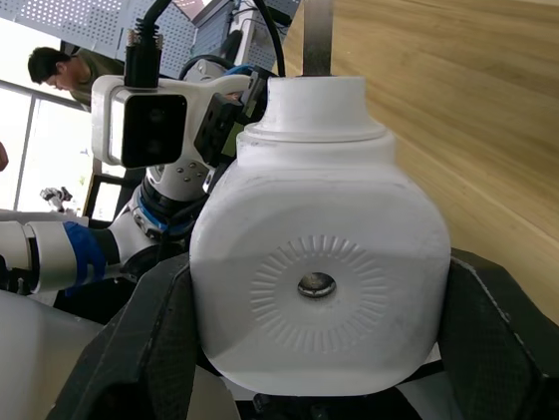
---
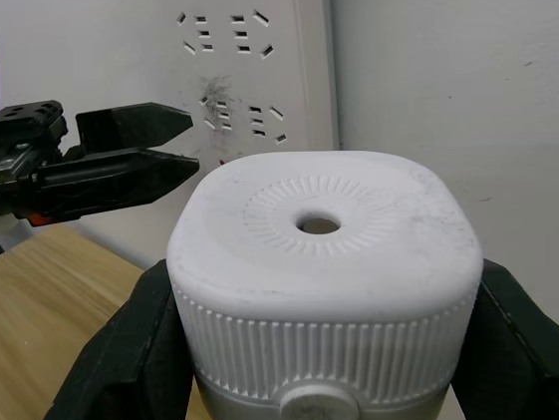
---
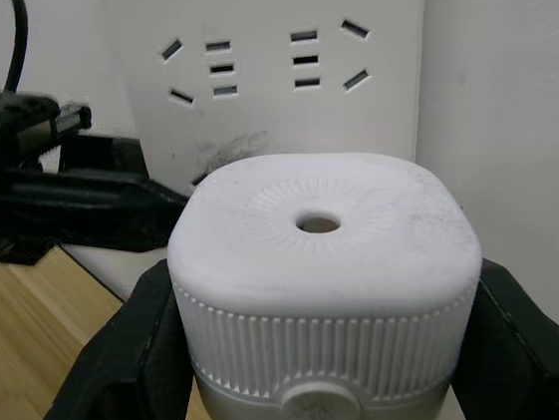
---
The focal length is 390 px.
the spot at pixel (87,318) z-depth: 41.8 cm
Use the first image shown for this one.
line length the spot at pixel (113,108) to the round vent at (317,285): 15.8 cm
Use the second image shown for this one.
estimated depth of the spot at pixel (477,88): 17.4 cm
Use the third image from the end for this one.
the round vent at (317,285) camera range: 8.7 cm
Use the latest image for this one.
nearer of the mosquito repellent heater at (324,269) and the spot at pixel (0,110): The mosquito repellent heater at (324,269)
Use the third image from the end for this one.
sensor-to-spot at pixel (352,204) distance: 7.7 cm
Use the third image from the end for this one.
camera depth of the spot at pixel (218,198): 8.1 cm
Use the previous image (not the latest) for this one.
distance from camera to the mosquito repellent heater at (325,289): 5.8 cm
